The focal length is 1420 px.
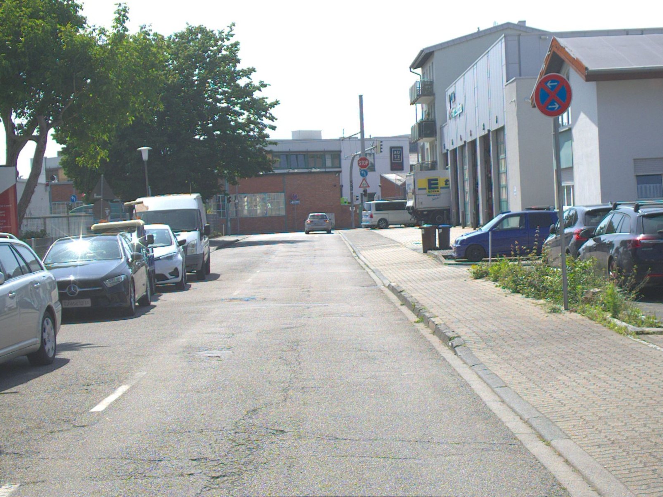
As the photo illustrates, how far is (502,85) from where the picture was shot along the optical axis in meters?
67.9

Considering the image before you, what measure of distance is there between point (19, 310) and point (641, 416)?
22.3 ft

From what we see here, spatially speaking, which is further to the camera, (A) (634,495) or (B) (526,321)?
(B) (526,321)

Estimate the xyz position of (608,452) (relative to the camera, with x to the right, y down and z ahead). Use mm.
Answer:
(1778, 1301, 9098)

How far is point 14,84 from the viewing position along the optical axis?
42528mm

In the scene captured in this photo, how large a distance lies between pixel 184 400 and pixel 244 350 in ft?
14.8

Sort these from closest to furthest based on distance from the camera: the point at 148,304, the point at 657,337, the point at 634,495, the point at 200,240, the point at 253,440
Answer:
the point at 634,495 → the point at 253,440 → the point at 657,337 → the point at 148,304 → the point at 200,240

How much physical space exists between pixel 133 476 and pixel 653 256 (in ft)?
47.2

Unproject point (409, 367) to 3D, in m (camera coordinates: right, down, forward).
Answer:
(0.79, 1.21, 14.50)

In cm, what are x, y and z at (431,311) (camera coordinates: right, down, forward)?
(152, 94, 2149)

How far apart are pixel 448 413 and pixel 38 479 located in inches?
142

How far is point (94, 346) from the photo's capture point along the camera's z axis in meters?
17.7

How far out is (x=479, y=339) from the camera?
53.3 ft

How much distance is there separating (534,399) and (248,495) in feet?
13.9

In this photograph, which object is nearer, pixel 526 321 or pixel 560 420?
pixel 560 420

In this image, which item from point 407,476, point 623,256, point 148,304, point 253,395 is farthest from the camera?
point 148,304

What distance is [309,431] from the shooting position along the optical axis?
33.7ft

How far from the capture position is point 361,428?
10.3 m

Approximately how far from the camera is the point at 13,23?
140ft

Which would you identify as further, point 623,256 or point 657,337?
point 623,256

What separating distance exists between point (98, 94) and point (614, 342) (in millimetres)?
30822

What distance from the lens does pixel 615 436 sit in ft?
31.3

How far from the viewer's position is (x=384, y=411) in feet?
36.7
